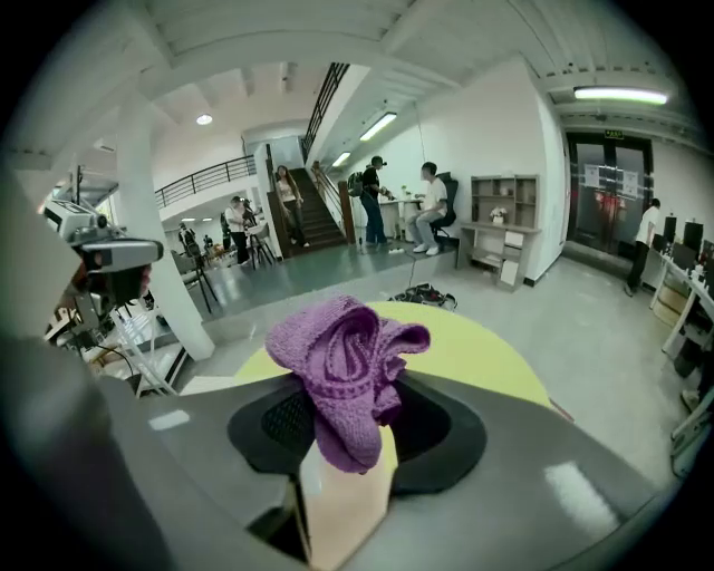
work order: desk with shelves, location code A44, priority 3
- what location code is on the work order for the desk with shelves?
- the location code is A44.
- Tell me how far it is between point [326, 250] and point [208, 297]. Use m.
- 2.15 m
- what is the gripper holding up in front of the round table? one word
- cloth
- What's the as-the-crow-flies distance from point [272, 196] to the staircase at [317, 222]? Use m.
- 1.28 m
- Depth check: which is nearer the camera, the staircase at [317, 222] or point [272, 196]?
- point [272, 196]
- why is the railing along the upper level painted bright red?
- it isn't red, the railing up there is dark, pretty much black.
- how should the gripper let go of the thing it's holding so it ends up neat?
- lower it until it touches the table, then open the jaws slowly so it doesn't drop in a heap.
